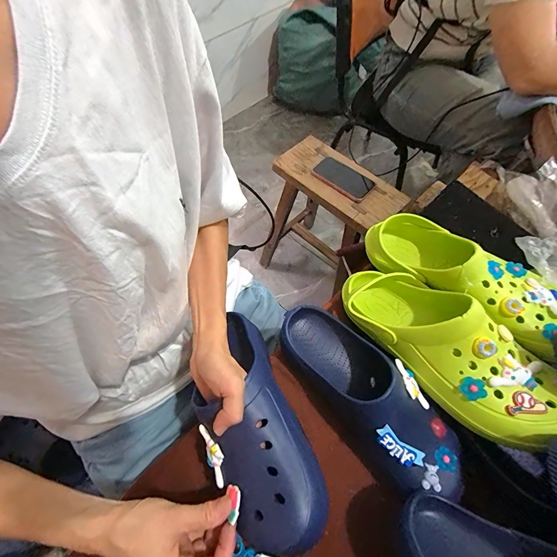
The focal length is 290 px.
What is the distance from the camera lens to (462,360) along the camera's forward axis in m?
0.332

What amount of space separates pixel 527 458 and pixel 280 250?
103.8 cm

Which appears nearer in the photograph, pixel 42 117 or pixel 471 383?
pixel 42 117

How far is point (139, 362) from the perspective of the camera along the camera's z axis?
408 millimetres

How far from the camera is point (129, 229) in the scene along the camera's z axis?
227mm

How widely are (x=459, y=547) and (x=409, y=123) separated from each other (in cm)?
102.3

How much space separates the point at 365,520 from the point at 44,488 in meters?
0.343

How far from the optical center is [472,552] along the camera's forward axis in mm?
273

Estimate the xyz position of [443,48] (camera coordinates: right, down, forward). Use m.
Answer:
(0.499, -0.695, 0.885)

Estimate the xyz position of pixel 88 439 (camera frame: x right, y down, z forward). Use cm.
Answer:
(-29.7, 25.2, 45.9)

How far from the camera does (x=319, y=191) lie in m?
0.767

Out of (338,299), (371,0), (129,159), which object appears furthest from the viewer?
(371,0)

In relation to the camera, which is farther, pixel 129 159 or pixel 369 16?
pixel 369 16

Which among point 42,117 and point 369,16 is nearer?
point 42,117

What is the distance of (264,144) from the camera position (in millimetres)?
1656

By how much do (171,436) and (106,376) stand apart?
0.574ft

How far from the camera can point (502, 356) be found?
328 millimetres

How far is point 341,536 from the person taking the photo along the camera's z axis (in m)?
0.353

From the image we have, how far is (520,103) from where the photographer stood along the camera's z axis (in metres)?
0.633

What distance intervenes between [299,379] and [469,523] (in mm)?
225

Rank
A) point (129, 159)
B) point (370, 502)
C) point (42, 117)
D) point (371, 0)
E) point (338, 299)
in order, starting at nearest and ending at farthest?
point (42, 117)
point (129, 159)
point (370, 502)
point (338, 299)
point (371, 0)

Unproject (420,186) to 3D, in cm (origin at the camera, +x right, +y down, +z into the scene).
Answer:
(78.8, -50.9, 162.8)

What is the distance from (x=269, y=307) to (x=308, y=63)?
1.651m
